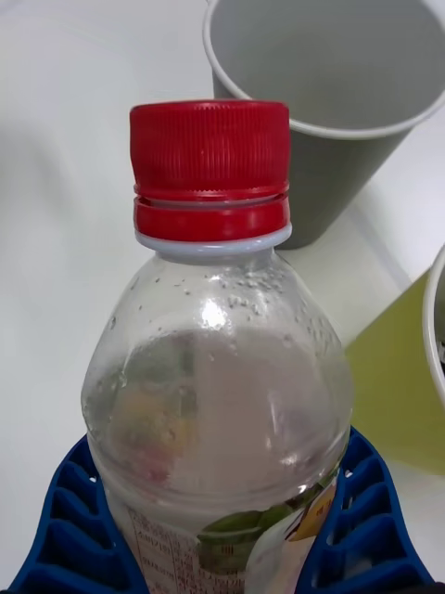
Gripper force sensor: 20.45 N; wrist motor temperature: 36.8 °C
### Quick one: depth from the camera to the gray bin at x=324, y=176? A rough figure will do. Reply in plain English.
The gray bin at x=324, y=176 sits about 307 mm away.

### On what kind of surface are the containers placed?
The containers are on a smooth white surface.

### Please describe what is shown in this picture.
A clear plastic bottle with a red cap is held between blue gripper fingers above a white surface, with a gray container and a yellow-green container nearby.

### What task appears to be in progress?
Grasping a plastic bottle, possibly for sorting.

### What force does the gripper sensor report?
The gripper force sensor reports 20.45 N.

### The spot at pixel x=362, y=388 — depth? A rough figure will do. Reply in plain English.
Close to 339 mm.

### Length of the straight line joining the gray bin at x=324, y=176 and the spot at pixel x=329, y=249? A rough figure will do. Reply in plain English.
About 183 mm apart.

